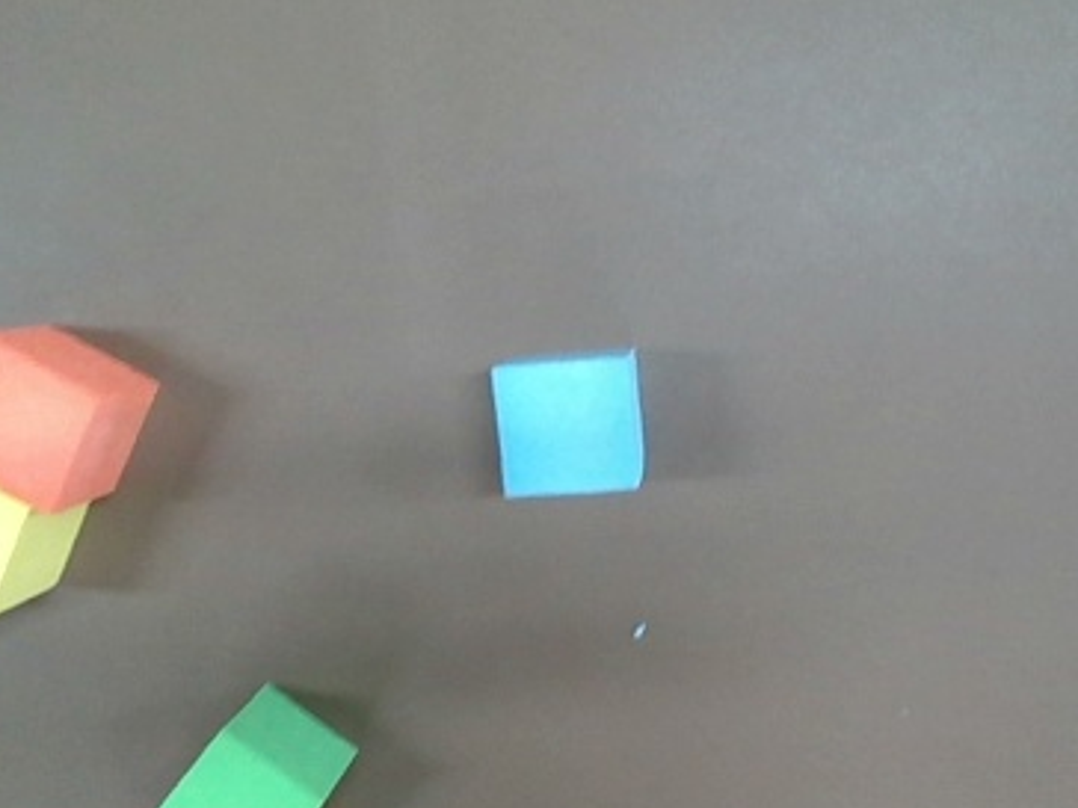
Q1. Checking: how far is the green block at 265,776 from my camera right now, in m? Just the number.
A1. 0.546

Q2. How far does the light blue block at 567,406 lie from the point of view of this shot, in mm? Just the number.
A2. 506

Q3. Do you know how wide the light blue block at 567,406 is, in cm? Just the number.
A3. 6.3

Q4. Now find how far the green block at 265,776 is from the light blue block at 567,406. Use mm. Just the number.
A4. 231

